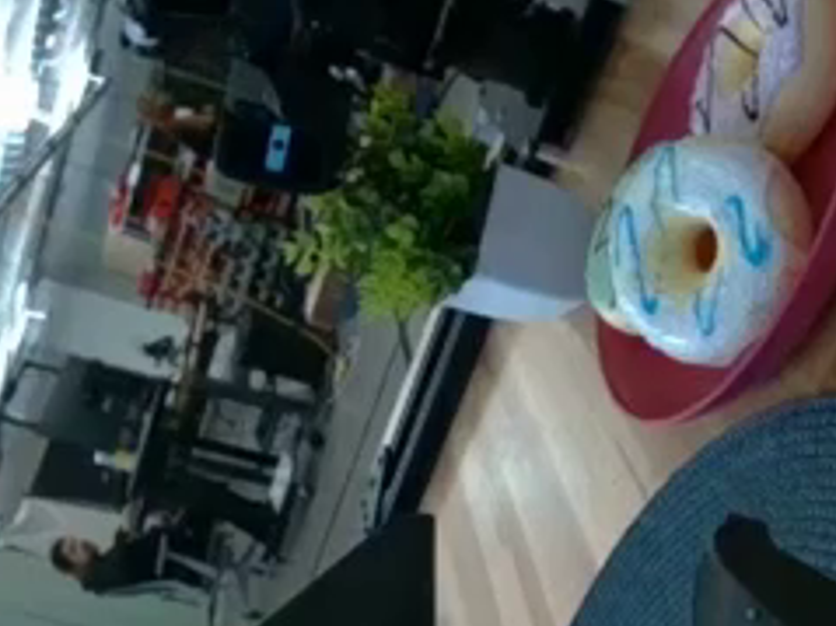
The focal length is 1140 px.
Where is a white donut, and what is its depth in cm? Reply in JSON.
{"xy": [708, 218], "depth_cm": 39.2}
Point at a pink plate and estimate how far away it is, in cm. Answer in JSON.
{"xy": [669, 389], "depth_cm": 45.0}
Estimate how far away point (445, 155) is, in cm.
59.9
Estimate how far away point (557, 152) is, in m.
0.753
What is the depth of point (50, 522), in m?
4.473
